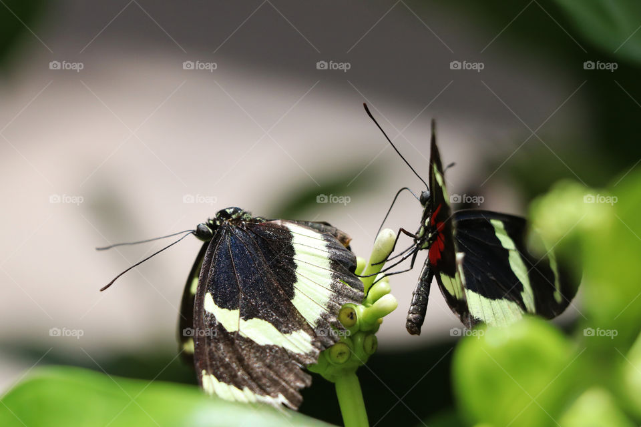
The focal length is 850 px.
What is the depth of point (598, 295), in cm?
19.3
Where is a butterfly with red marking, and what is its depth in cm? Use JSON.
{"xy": [479, 259], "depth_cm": 19.5}
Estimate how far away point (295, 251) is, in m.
0.171
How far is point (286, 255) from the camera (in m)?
0.171
